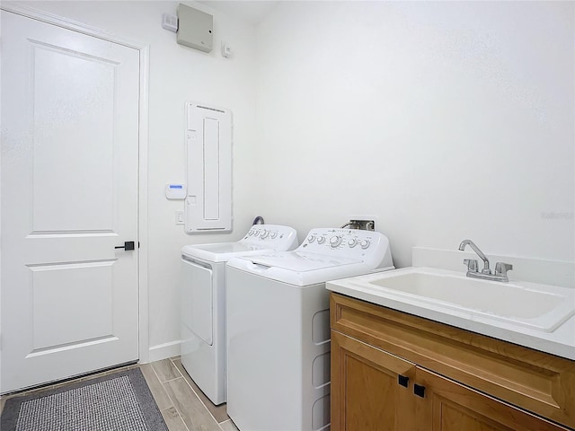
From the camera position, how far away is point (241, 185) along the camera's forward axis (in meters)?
2.79

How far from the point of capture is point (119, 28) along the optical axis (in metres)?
2.22

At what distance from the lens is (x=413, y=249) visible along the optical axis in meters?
1.59

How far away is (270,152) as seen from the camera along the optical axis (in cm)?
272

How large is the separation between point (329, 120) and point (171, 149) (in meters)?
1.25

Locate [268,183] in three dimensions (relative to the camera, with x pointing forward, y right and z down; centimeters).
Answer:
(275, -17, -28)

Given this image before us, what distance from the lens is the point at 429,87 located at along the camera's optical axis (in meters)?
1.53

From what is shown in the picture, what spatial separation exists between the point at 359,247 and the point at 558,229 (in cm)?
80

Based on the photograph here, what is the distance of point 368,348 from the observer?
1.06 m

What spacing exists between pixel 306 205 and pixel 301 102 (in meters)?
0.79

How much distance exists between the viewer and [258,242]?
7.59 ft

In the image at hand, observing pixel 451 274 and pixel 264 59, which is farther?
pixel 264 59

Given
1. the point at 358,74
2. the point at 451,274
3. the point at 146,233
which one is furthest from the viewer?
the point at 146,233

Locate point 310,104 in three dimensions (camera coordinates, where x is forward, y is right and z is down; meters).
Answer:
(2.28, 0.17, -0.82)

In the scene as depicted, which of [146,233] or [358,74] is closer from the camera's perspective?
[358,74]

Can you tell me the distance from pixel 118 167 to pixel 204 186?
0.64m

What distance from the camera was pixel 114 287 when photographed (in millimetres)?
2197

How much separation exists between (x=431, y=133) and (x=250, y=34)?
7.05 feet

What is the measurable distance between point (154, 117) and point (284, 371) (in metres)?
2.03

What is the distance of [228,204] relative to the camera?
2.70m

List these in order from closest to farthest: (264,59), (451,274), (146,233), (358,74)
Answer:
(451,274) → (358,74) → (146,233) → (264,59)

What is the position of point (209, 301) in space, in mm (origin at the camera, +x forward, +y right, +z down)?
(1781, -450, 497)
